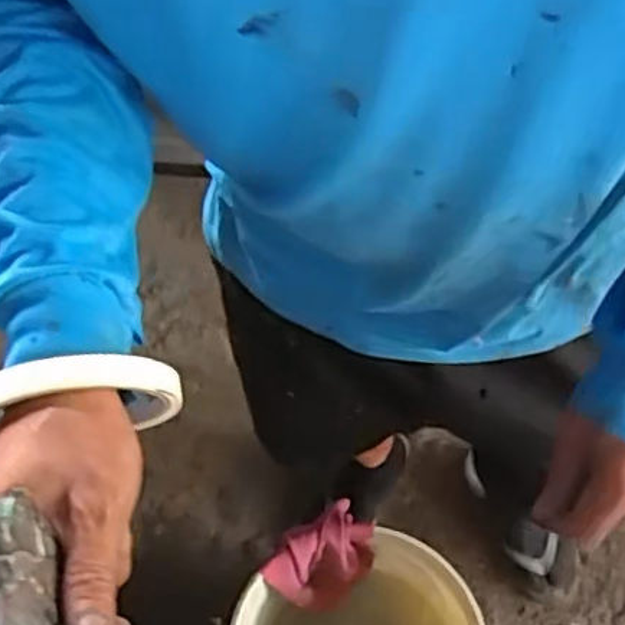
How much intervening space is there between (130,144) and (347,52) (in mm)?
151

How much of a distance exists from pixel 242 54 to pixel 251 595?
818mm

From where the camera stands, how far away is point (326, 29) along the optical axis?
13.38 inches

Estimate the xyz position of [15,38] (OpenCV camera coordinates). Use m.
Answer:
(-0.140, -0.128, 0.410)

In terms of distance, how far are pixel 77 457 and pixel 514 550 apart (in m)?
1.08

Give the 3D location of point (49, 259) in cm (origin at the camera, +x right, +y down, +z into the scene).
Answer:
(-11.6, -2.3, 38.0)

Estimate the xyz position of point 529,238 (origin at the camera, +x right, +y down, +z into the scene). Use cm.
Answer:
(11.8, -4.0, 47.2)

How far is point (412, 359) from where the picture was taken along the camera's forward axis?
25.92 inches

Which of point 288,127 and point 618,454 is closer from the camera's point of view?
point 288,127

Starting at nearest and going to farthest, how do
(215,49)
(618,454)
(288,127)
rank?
(215,49) < (288,127) < (618,454)

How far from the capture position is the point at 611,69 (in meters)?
0.35

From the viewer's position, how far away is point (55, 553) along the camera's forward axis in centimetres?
33.5

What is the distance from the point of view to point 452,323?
584mm

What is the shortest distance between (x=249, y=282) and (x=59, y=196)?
0.27 meters

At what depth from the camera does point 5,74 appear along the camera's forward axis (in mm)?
408

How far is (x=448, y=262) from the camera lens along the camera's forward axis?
1.584 ft

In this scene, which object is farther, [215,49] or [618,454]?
[618,454]

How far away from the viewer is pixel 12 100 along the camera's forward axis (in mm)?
405

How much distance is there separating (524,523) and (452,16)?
3.579 feet

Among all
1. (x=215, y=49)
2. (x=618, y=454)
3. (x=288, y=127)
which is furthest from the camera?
(x=618, y=454)

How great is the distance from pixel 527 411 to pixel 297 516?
2.555 ft

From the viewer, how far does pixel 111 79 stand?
43.7 cm
